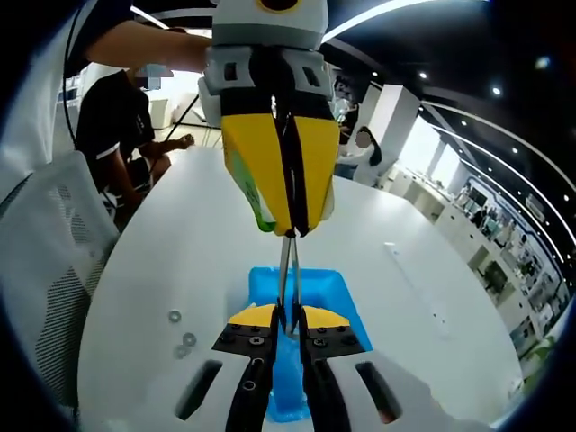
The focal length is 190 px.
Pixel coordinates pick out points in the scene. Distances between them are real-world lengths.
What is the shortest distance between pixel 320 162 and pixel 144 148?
3.042 feet

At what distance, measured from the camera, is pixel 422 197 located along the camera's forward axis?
8.494 feet

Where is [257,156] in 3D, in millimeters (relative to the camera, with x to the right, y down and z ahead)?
(-11, -23, 64)

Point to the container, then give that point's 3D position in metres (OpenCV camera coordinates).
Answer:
(324, 288), at (0.048, 0.094, 0.249)

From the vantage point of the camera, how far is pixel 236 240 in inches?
12.08

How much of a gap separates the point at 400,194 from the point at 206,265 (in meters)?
3.136

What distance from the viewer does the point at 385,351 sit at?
20.4cm

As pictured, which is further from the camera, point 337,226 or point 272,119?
point 337,226

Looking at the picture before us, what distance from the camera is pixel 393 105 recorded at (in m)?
3.039

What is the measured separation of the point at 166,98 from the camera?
2502 mm

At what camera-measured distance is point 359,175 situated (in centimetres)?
217.0

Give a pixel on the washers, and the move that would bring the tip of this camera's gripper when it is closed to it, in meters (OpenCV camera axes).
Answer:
(190, 338), offset (-0.111, 0.066, 0.030)

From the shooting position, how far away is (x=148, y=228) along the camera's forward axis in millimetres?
252

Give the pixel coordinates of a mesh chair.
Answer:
(45, 261)

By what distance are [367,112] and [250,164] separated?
472.0 centimetres

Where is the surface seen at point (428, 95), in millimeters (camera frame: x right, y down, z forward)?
(2912, -2614, 2534)

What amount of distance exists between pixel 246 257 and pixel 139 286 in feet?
0.548

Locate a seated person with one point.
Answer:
(118, 118)

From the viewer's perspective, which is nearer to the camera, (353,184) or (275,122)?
(275,122)

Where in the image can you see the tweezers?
(284, 317)

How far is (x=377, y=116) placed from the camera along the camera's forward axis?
3.512 metres
